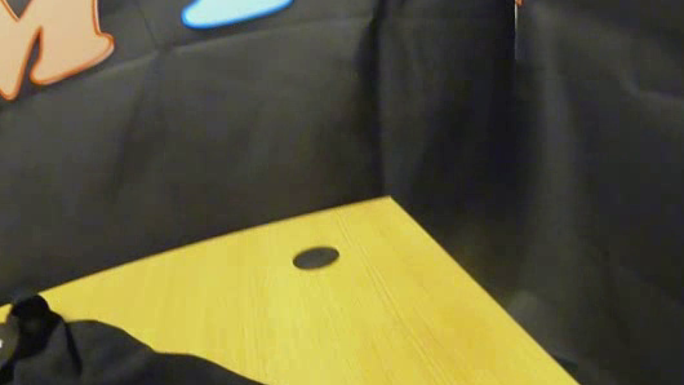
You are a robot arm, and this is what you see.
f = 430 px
Q: what is distance of the spot at pixel column 647, row 309 to the camera
I need it in millimetres.
A: Somewhere near 507 mm.
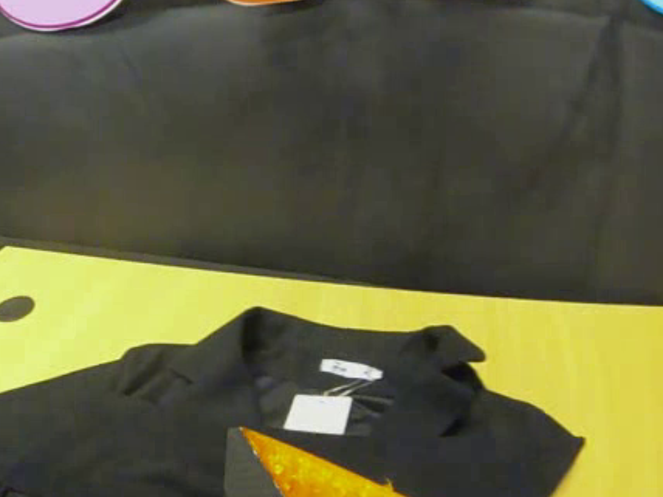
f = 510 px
Q: what is distance of the spot at pixel column 378, row 150 to the camera
I need it in millimetres.
A: Somewhere near 544 mm.
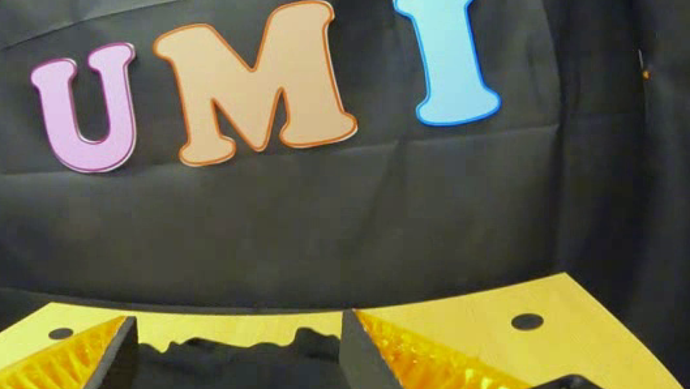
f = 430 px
Q: what is distance of the spot at pixel column 204, row 128 to the camera
I need it in millimetres.
A: Somewhere near 760 mm.
